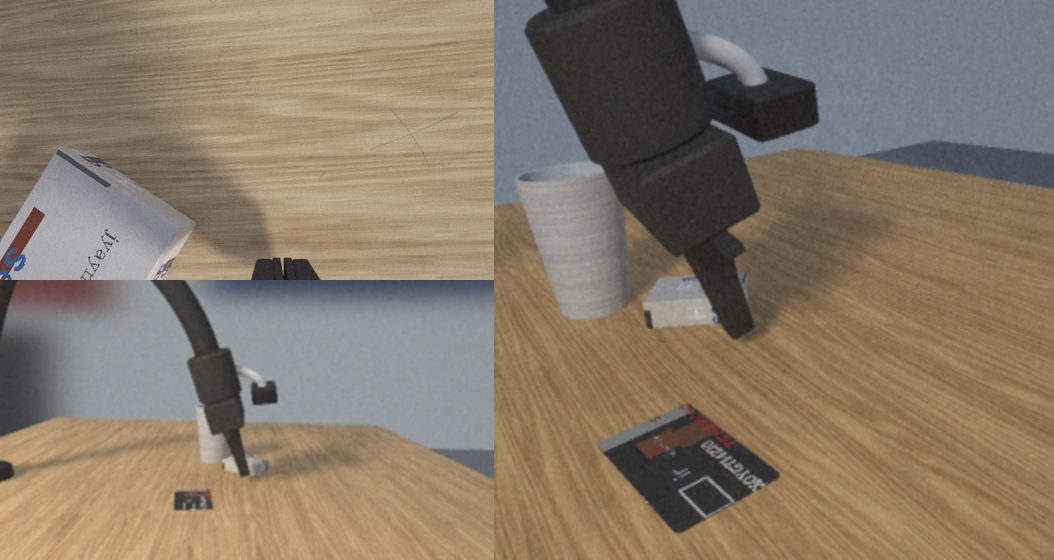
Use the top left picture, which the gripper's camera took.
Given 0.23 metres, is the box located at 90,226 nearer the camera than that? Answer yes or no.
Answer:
Yes
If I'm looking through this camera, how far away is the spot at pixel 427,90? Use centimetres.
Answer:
Approximately 13.3 centimetres
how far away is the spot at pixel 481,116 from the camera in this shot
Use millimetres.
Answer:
Approximately 129 millimetres
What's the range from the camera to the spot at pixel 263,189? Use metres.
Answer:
Approximately 0.136 metres
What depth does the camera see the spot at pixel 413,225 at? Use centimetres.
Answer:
Approximately 12.7 centimetres
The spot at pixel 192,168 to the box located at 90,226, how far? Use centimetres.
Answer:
Approximately 3.9 centimetres
